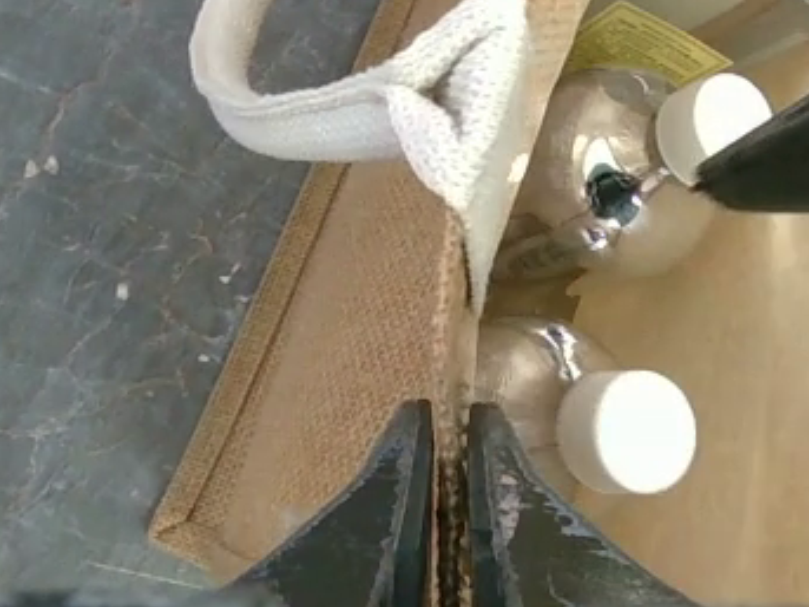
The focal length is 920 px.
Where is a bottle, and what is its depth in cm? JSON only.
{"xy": [604, 201], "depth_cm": 28.8}
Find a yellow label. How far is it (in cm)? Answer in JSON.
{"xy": [621, 36], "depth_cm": 31.7}
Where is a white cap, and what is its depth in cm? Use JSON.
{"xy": [626, 426], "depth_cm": 22.5}
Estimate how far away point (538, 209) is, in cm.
29.7
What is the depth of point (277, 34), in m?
0.377
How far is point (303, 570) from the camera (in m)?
0.082
